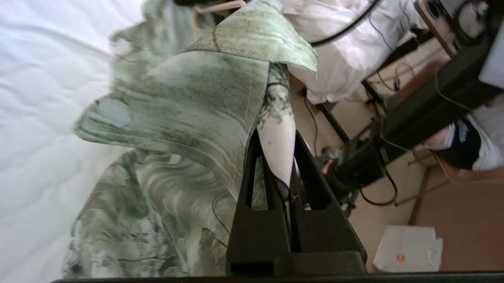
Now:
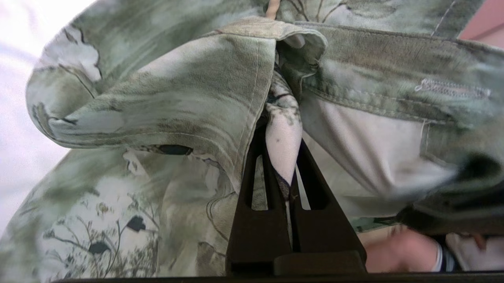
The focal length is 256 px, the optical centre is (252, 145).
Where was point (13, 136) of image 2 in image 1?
[60, 93]
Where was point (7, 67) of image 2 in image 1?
[33, 42]
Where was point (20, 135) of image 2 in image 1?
[64, 91]
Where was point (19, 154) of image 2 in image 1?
[69, 105]
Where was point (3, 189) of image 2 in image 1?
[70, 130]
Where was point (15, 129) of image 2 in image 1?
[59, 88]
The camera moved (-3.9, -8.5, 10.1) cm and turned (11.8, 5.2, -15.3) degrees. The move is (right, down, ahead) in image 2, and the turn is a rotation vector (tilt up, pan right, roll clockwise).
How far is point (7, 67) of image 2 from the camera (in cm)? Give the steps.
In image 1: (33, 42)
Lens distortion: small
With the camera's turn undone = (33, 42) rotated by (-11.8, -5.2, 15.3) degrees = (40, 38)
Disparity in x = 40 - 7 = 33 px
Pixels from centre = 40 - 252 = -212 px
Depth = (focal length * move right - pixels from centre * move ahead) / disparity = (256 * (-3.9) - (-212) * 10.1) / 33 = (-998.4 - (-2141.2)) / 33 = 1142.8 / 33 = 34.6 cm
